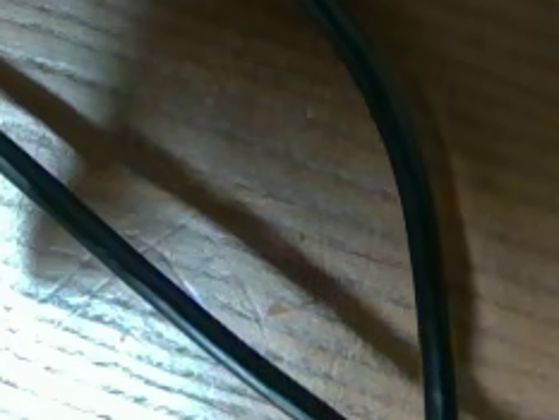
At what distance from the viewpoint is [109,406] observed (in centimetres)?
12.7

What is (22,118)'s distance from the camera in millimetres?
114

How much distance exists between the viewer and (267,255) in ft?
0.39

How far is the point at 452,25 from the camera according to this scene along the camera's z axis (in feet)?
0.36

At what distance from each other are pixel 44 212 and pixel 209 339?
32 mm

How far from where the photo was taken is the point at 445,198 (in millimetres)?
117

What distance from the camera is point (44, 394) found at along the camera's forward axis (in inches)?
4.99

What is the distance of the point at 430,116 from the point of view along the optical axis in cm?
11.3

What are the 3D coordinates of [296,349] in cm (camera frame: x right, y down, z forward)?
(0.2, 2.2, 12.4)

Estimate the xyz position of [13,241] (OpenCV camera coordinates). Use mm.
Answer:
(-42, 5, 119)

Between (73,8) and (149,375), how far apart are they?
5.9 centimetres

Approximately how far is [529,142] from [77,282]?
7.1 cm

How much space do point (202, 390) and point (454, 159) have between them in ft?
0.18

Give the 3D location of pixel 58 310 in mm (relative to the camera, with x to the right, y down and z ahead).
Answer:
(-35, 16, 122)

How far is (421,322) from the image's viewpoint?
12.0 cm

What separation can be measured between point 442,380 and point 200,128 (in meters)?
0.05

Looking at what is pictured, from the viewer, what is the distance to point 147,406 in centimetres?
12.7

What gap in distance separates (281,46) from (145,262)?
39 millimetres
